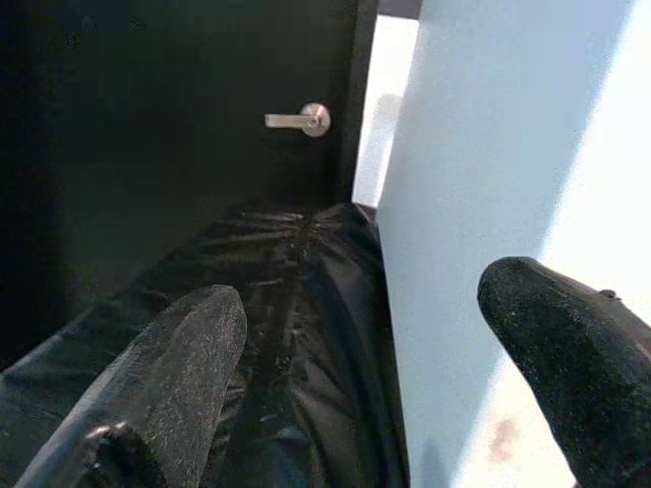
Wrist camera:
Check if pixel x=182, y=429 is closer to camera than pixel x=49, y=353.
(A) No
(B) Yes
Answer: B
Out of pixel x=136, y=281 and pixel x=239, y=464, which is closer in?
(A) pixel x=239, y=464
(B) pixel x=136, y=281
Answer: A
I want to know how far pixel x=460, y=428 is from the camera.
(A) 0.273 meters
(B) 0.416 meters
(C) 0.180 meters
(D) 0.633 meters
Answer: C
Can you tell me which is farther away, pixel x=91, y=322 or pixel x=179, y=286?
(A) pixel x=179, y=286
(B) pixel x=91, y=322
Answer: A
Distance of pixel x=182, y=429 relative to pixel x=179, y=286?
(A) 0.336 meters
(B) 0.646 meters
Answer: A
